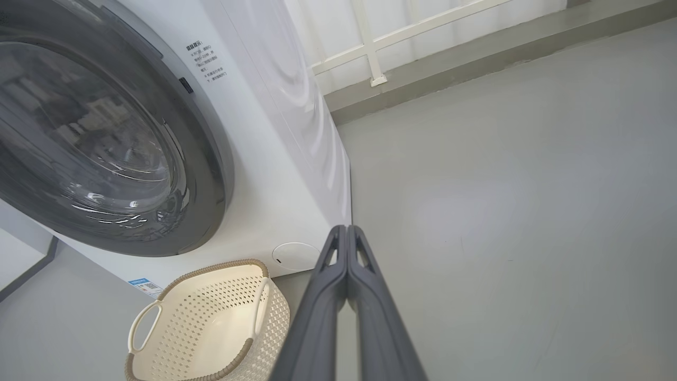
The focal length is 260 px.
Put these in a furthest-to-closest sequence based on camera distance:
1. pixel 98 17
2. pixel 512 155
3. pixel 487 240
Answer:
pixel 512 155 → pixel 487 240 → pixel 98 17

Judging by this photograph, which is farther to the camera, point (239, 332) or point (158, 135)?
point (239, 332)

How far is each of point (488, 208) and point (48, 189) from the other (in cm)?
81.8

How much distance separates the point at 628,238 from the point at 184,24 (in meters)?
0.659

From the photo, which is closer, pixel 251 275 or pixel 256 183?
pixel 256 183

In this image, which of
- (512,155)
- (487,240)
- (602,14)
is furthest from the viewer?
(602,14)

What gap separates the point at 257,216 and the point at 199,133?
0.187m

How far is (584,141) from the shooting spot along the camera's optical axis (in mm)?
528

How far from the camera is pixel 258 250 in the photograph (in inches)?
20.43

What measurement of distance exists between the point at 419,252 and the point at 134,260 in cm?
61.1

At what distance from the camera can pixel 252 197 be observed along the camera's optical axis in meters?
0.428

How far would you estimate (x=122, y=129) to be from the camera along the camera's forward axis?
37.4 centimetres

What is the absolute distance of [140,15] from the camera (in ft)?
0.897

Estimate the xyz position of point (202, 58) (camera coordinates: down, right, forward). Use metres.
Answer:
(-0.151, -0.158, 0.299)

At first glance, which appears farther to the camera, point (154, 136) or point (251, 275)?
point (251, 275)

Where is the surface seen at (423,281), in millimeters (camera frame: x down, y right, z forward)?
(163, 151, 457)

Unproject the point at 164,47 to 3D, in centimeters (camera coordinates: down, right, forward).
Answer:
(-16.1, -19.8, 29.1)

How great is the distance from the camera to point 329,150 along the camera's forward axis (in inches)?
22.99

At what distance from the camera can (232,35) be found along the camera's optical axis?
12.09 inches

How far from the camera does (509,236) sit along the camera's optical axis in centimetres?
45.2

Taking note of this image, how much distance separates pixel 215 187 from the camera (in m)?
0.363

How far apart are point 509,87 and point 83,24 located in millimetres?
945
